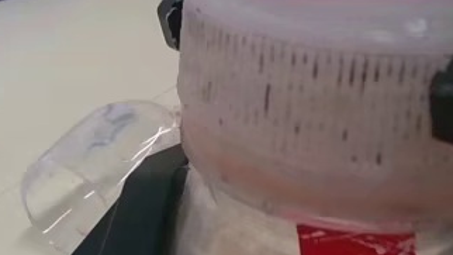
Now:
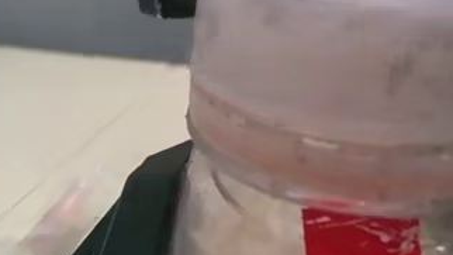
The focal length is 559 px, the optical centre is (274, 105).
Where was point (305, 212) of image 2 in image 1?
moved
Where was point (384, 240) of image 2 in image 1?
moved
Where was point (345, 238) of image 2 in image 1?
moved
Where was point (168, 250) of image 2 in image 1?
on the gripper
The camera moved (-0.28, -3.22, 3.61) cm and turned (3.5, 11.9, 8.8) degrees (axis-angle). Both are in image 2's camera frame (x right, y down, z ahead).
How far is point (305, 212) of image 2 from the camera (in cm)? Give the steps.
Match in image 1: it moved, so can't triangulate
Depth by eye ≈ 6.3 cm
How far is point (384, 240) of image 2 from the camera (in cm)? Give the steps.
Match in image 1: it moved, so can't triangulate
Depth by eye ≈ 6.3 cm
